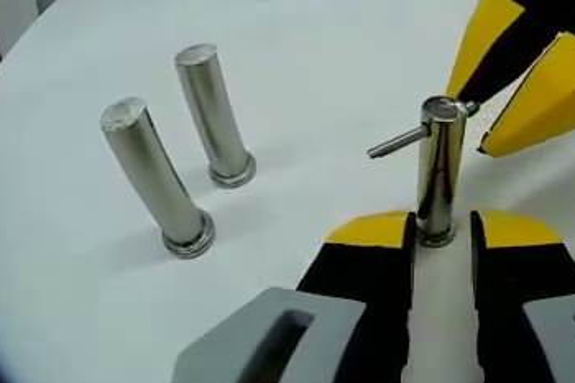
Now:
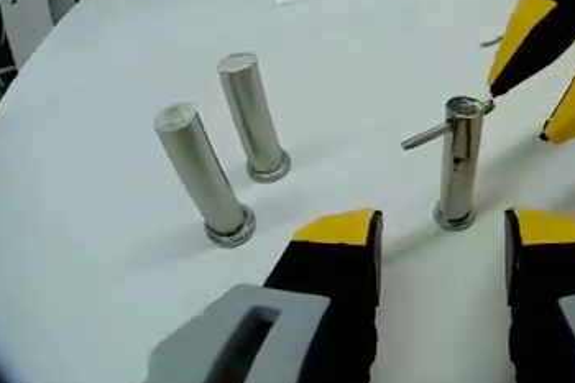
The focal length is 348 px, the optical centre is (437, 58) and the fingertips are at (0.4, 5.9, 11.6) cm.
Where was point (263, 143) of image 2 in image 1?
[225, 145]
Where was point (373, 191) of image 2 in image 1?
[343, 198]
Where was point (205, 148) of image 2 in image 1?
[155, 149]
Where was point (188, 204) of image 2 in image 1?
[141, 210]
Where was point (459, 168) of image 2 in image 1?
[437, 178]
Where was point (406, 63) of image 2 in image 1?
[384, 60]
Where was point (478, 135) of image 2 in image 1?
[459, 141]
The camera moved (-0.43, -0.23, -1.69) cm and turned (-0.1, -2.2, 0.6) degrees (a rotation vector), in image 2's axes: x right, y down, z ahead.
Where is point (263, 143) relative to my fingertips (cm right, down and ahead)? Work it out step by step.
Match in image 1: (225, 145)
Lens distortion: too large to triangulate
Depth ≈ 15.1 cm
Right of the camera ≈ -8.5 cm
Down from the camera ≈ 4.2 cm
Offset = (right, down, depth) − fingertips = (-8.5, 4.2, 15.1) − (0.4, 5.9, 11.6) = (-8.9, -1.7, 3.5) cm
If I closed now, would that point be between the fingertips? no
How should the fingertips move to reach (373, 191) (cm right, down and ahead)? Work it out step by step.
Match in image 1: (343, 198)
Lens distortion: too large to triangulate
Depth ≈ 15.9 cm
Right of the camera ≈ -3.1 cm
Down from the camera ≈ 6.5 cm
Offset = (right, down, depth) − fingertips = (-3.1, 6.5, 15.9) − (0.4, 5.9, 11.6) = (-3.5, 0.6, 4.3) cm
If I closed now, would that point be between the fingertips? no
